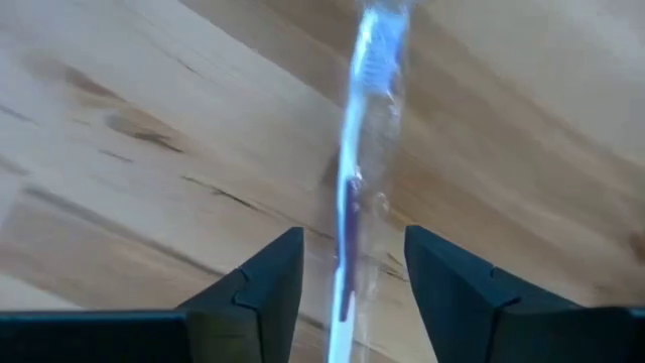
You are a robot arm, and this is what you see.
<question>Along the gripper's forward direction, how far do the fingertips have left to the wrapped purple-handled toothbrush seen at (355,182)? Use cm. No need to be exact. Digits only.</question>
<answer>4</answer>
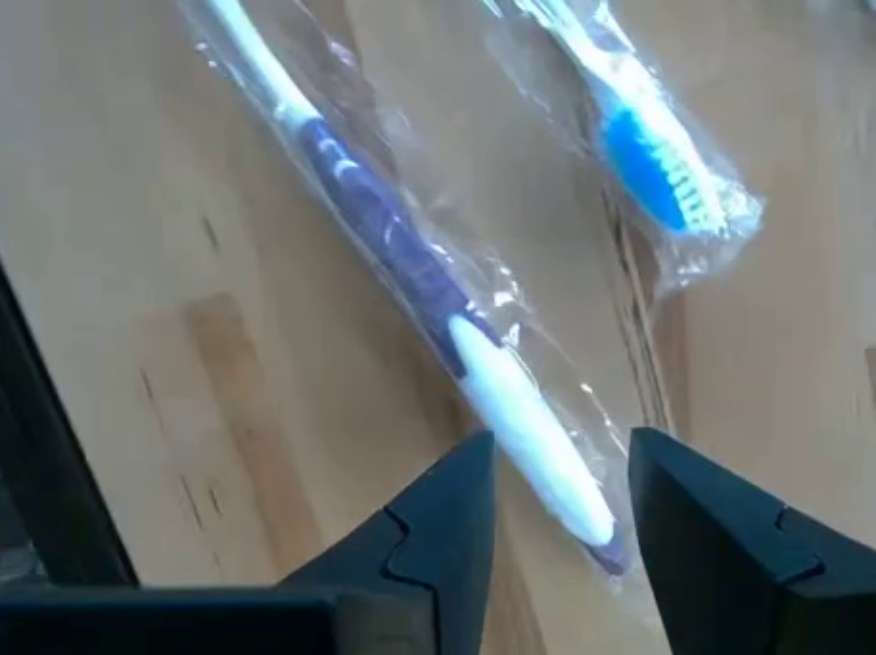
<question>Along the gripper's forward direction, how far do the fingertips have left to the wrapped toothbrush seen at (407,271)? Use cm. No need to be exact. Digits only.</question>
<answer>3</answer>
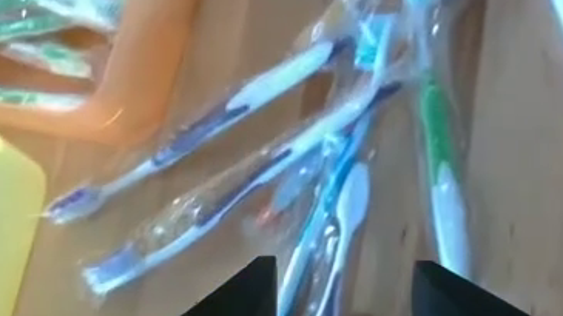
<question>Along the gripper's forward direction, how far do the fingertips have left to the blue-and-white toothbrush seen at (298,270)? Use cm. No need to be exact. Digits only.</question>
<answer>11</answer>
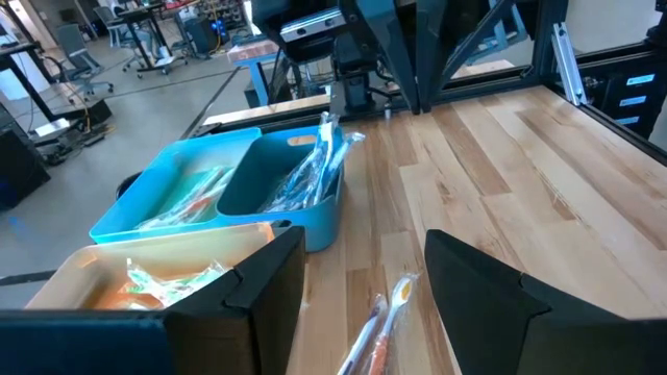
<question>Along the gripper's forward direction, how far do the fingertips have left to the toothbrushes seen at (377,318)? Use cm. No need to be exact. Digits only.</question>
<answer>17</answer>
